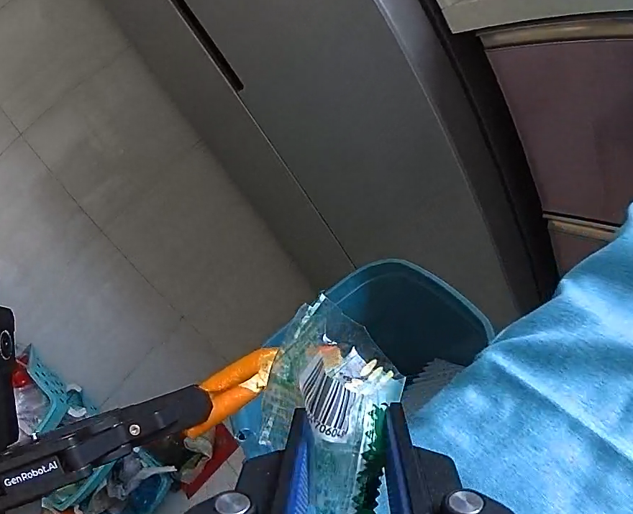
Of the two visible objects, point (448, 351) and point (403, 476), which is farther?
point (448, 351)

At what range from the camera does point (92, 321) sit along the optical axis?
123.5cm

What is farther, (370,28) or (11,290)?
(11,290)

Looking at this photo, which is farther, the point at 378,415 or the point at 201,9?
the point at 201,9

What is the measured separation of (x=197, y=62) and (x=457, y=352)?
0.90 meters

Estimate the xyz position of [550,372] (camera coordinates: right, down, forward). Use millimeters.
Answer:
(99, 46, 163)

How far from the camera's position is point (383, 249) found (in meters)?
0.99

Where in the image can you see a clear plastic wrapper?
(341, 419)

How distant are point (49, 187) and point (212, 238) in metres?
0.55

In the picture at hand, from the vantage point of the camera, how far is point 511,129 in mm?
640

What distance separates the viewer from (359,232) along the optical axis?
3.332 feet

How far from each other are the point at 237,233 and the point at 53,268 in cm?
60.4

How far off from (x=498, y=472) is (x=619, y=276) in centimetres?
10.9

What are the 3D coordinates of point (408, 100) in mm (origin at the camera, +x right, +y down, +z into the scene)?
(125, -224, 590)

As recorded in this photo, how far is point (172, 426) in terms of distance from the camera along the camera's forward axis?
18.9cm

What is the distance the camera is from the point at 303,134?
2.846 ft

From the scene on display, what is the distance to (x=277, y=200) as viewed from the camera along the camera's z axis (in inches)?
48.59

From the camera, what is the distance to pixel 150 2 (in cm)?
86.7
